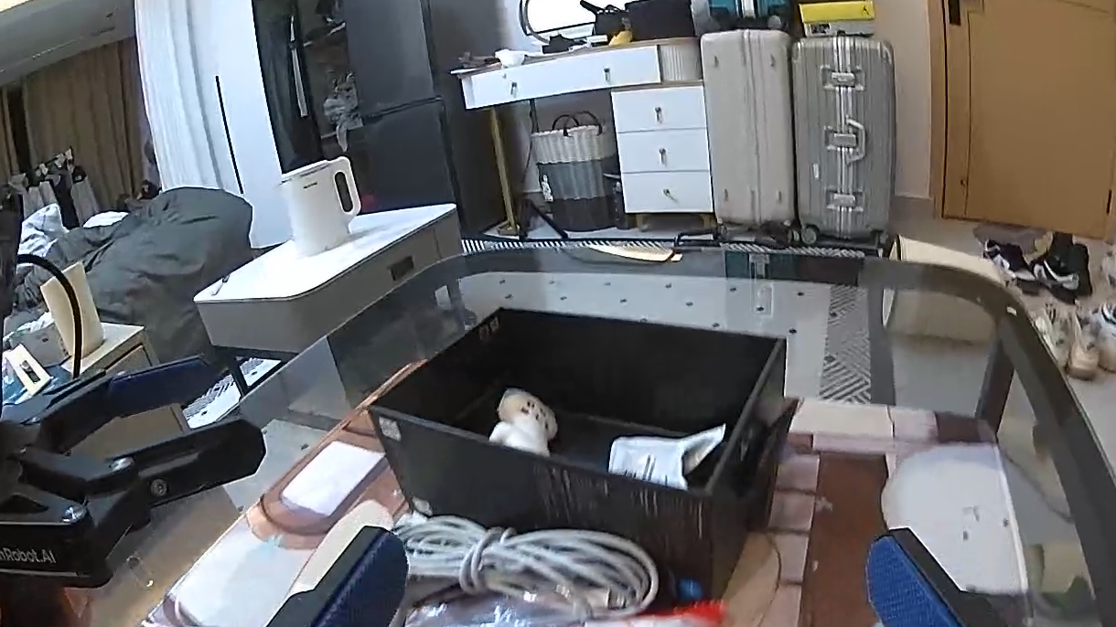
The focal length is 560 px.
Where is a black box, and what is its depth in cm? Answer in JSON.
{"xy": [575, 477], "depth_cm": 20.8}
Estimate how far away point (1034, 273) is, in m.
1.406
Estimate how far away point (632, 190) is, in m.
2.028
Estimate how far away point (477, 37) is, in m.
2.066
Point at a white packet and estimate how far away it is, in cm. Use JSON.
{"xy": [658, 454], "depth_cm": 29.4}
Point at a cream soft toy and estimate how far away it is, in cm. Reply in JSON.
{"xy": [525, 424], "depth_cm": 30.7}
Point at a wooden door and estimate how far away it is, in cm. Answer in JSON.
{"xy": [1024, 2], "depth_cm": 143.8}
